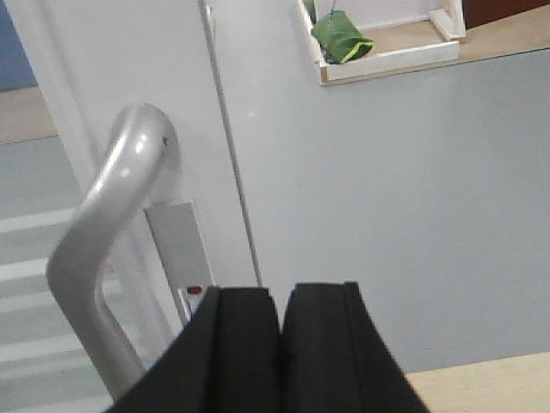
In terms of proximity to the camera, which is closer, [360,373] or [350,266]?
[360,373]

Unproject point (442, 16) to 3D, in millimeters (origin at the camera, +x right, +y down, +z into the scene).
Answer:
(768, -877, 2661)

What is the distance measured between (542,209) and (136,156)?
1.608 meters

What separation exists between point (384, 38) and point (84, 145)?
8.193 ft

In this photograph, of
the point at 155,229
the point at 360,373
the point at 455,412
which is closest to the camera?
the point at 360,373

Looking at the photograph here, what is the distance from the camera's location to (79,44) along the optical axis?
0.299 m

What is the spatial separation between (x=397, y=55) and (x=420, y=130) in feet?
1.607

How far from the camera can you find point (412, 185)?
1841mm

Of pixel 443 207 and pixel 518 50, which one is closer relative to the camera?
pixel 443 207

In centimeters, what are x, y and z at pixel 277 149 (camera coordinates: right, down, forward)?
(0.7, -20.6, 213.3)

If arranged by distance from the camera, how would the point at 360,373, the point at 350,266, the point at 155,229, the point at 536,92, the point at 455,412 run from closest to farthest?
the point at 360,373, the point at 155,229, the point at 455,412, the point at 350,266, the point at 536,92

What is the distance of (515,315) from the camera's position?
1.399 metres

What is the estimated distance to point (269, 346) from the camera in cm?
9.7

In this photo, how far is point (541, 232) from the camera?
5.255 ft

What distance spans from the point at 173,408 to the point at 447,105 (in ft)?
7.311

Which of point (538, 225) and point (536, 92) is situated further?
point (536, 92)

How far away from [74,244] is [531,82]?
2.258 metres

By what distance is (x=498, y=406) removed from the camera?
46.75 inches

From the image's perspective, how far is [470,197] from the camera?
1.752m

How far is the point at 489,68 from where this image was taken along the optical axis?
2340 mm

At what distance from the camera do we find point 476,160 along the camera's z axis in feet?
6.200

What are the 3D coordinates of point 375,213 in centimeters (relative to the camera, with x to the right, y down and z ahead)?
(30.1, 2.1, 176.6)

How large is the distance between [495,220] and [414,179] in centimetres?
29.5
